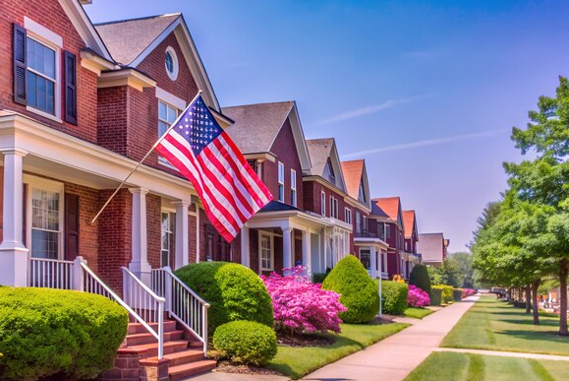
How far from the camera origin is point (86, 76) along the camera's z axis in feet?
53.3

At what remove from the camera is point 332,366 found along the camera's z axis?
52.6 feet

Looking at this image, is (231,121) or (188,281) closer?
(188,281)

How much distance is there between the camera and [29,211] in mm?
14283

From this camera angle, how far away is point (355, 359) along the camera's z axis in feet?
57.6

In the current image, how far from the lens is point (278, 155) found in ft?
98.6

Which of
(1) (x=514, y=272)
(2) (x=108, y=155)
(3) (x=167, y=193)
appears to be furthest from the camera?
(1) (x=514, y=272)

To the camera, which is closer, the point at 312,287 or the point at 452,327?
the point at 312,287

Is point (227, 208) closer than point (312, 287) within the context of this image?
Yes

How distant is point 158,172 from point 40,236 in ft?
10.4

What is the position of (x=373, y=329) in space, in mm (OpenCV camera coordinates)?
(3279, 5082, 25486)

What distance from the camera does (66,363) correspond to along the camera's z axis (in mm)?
9535

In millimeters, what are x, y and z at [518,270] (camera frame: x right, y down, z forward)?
(9079, 3090, 27012)

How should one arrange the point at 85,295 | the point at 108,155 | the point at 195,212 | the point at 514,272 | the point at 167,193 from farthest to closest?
the point at 514,272, the point at 195,212, the point at 167,193, the point at 108,155, the point at 85,295

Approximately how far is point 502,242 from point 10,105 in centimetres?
2029

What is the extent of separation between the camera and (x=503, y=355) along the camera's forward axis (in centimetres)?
1918

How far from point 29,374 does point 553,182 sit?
70.4 feet

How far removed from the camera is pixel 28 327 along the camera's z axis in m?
9.18

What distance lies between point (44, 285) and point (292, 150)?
2004cm

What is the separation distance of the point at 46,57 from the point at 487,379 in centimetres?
1154

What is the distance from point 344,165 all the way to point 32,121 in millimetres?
39615

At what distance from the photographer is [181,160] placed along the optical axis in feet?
43.9

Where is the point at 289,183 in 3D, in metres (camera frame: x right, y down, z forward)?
(0.22, -0.32, 31.80)
